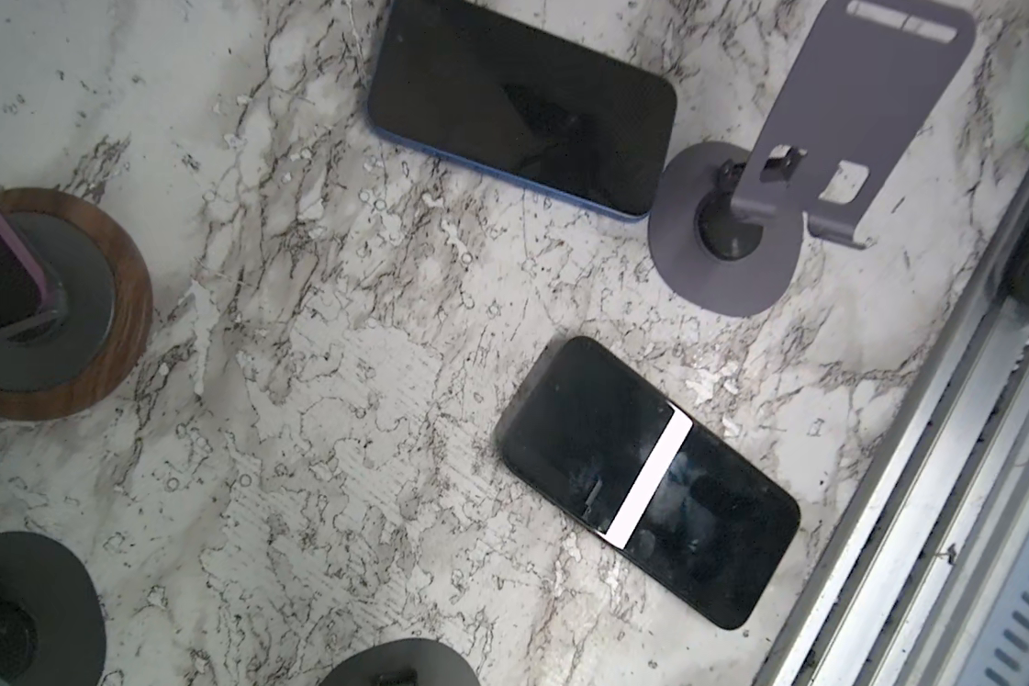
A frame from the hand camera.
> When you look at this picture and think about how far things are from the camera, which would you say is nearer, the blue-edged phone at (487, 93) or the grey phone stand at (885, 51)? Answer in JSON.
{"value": "grey phone stand"}
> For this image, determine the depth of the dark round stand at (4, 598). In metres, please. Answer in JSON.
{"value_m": 0.256}
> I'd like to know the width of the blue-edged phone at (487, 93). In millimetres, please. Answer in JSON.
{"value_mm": 70}
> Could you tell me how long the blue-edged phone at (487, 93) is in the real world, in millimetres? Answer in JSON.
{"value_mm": 145}
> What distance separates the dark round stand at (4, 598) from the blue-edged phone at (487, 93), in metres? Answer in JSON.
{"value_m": 0.295}
